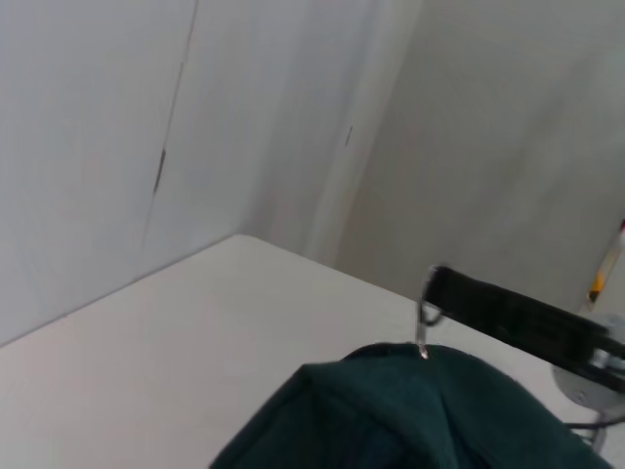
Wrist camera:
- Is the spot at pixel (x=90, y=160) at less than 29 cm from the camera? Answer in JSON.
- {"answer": false}
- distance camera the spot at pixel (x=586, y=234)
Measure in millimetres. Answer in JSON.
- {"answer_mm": 1461}
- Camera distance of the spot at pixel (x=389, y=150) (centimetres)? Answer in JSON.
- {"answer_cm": 155.7}
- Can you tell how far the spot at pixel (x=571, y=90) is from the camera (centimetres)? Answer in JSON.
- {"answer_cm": 140.1}
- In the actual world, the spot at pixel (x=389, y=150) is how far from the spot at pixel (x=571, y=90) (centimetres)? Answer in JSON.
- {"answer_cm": 44.7}
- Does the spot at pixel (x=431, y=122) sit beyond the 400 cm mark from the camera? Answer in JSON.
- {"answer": false}
